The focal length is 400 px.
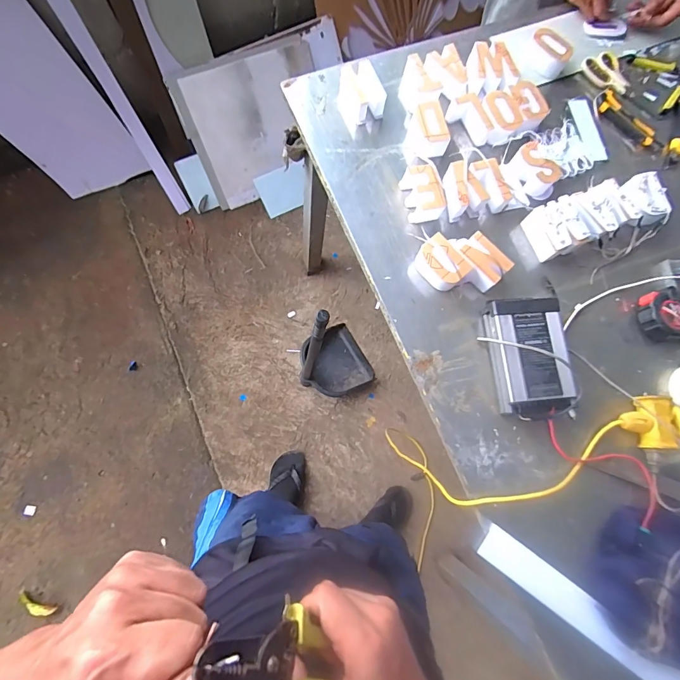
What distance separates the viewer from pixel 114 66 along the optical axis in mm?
1230

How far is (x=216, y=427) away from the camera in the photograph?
1.35 m

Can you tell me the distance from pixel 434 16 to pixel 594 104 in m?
1.03

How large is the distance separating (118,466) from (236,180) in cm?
106.6

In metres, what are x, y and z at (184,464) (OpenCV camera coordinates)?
(-0.503, 0.403, 1.310)

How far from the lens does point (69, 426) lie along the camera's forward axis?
1307 mm

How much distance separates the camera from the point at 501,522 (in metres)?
0.62

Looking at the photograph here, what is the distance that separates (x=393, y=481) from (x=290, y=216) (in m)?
1.03

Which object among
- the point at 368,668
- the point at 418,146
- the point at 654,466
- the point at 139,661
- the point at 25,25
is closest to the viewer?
the point at 139,661

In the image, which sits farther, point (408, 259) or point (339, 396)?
point (339, 396)

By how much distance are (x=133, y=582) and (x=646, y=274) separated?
0.91 meters

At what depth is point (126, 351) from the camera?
1.38 m

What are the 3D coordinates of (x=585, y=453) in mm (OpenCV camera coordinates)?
(392, 180, 646)

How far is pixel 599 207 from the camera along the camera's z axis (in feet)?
2.35

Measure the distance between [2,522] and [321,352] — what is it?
3.605 feet

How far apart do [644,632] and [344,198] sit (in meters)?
0.81

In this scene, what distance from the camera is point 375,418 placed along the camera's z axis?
1.37 meters

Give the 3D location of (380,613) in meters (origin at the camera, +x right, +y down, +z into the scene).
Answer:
(0.027, 0.183, 0.270)

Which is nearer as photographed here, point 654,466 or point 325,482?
point 654,466

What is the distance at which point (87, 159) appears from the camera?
1430mm

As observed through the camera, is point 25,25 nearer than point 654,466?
No

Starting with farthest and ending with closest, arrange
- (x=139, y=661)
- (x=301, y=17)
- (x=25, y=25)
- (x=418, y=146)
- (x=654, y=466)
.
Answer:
(x=301, y=17), (x=25, y=25), (x=418, y=146), (x=654, y=466), (x=139, y=661)

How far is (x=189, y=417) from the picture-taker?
134.8 cm
